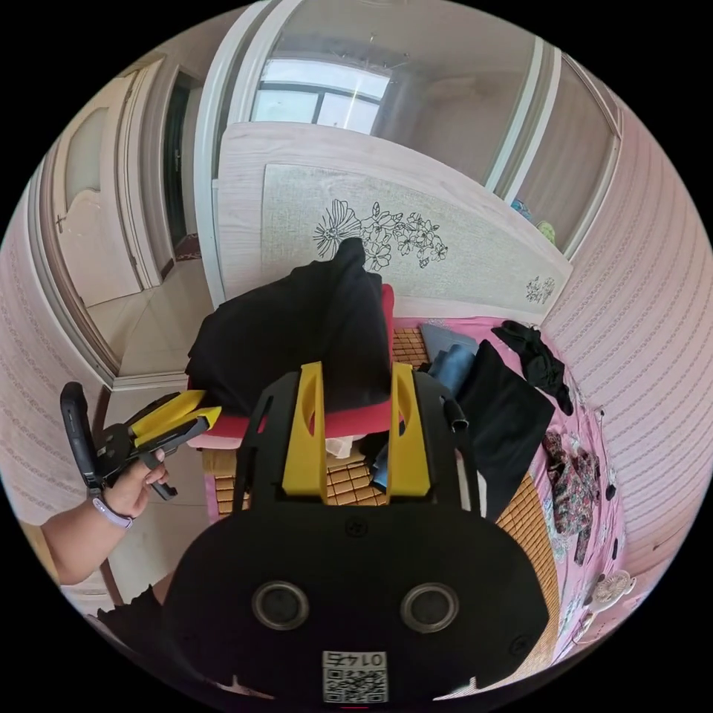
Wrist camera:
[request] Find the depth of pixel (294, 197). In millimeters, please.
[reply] 343 mm
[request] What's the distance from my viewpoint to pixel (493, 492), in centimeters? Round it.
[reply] 27 cm
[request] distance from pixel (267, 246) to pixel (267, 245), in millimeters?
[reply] 4 mm
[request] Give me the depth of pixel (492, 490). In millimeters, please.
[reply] 275 mm
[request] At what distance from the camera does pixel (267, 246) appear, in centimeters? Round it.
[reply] 40 cm
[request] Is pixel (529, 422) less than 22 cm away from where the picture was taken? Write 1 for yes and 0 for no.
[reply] 0
